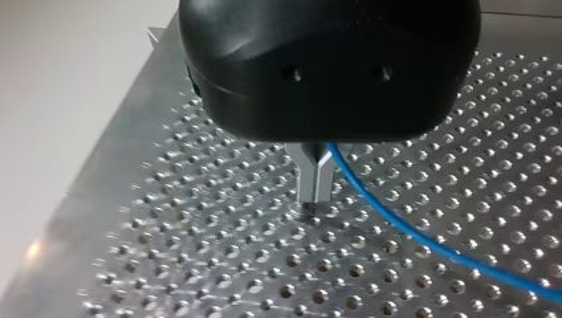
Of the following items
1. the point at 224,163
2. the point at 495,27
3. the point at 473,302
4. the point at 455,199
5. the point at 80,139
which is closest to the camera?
the point at 473,302

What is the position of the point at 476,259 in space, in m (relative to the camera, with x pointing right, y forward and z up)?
(0.119, 0.253, -0.055)

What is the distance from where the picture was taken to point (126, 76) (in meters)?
0.400

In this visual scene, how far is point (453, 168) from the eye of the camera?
29.4 cm

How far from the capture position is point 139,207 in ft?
0.932

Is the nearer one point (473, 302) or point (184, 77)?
point (473, 302)

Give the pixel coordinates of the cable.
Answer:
(423, 241)

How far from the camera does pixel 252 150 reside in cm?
31.2

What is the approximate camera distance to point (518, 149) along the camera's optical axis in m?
0.304

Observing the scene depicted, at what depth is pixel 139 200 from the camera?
0.288 m

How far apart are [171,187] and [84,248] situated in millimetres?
69

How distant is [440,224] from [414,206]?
21mm

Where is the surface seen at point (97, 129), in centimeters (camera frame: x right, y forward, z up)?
(-16.6, 35.6, 3.7)

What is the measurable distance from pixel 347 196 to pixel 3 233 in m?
0.256

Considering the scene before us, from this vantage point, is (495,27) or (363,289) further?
(495,27)

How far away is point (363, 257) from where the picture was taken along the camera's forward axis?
0.255 meters

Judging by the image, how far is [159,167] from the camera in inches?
11.99

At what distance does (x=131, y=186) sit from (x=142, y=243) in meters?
0.050
